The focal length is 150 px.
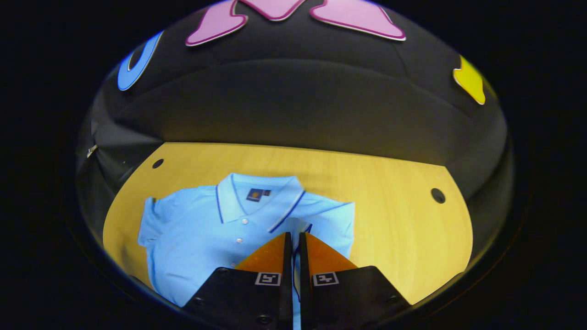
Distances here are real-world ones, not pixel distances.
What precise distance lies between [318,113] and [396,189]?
24.9 cm

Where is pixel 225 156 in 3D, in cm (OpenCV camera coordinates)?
(-18.6, -3.6, 36.5)

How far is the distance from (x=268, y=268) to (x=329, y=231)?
0.139m

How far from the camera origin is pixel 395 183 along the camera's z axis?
281 mm

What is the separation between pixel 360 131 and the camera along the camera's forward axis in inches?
11.37

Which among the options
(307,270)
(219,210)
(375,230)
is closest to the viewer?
(307,270)

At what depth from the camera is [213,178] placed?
0.997ft

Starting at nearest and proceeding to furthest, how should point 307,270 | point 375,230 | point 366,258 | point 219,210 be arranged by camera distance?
point 307,270
point 366,258
point 375,230
point 219,210

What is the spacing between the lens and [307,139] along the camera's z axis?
0.344m

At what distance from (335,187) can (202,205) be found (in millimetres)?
269

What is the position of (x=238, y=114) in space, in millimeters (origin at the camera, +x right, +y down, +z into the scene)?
(-126, -137, 294)

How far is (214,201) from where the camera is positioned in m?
0.249

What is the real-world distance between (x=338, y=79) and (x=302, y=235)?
0.256 meters

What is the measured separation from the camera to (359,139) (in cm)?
31.0

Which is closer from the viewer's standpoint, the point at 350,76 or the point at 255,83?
the point at 350,76

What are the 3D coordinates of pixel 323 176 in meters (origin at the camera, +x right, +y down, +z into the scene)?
(0.063, 0.019, 0.306)

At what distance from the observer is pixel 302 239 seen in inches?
4.83

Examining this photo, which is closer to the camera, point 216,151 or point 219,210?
point 219,210

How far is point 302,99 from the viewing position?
241 mm

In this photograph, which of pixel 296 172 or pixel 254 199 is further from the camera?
pixel 296 172

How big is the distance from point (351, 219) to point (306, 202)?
85 millimetres

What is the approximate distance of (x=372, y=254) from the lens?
166 millimetres

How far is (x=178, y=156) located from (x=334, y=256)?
0.527m
